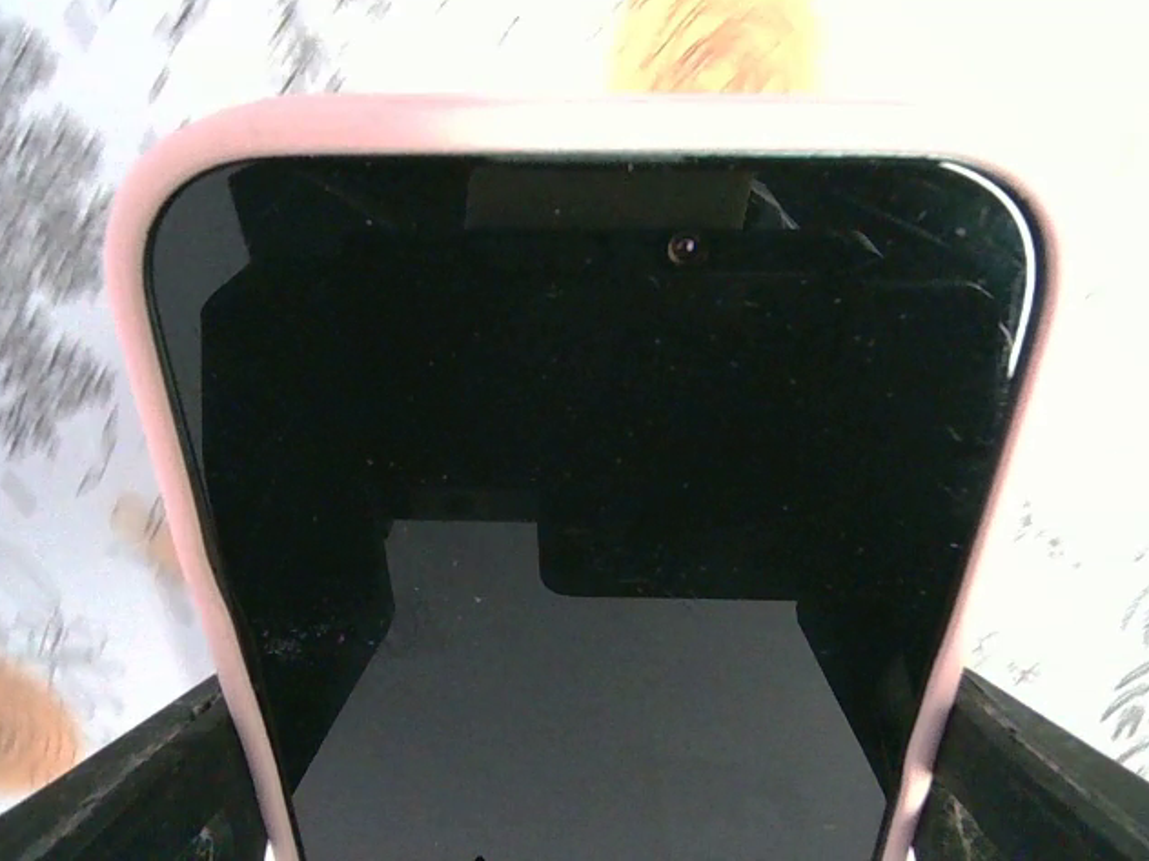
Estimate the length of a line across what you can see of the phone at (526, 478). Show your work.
Actual size ≈ 7.5 cm
Edge pixels: (161, 478), (998, 478)
Size in the image = 998 − 161 = 837 px
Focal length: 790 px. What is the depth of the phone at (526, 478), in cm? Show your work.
Depth = focal length × actual size ÷ size in the image = 790 × 7.5 ÷ 837 = 7.1 cm
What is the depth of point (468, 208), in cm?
6.1
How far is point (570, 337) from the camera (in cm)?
6.5
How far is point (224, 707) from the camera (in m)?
0.08
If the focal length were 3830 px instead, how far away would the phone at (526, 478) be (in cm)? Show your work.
Depth = focal length × actual size ÷ size in the image = 3830 × 7.5 ÷ 837 = 34.3 cm
